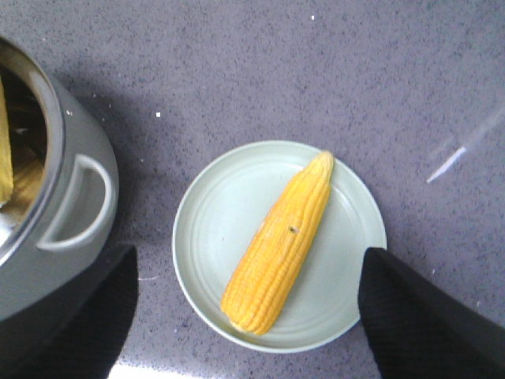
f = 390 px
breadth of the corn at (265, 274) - 4.7 cm
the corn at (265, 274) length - 17.7 cm
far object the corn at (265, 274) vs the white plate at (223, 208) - The white plate
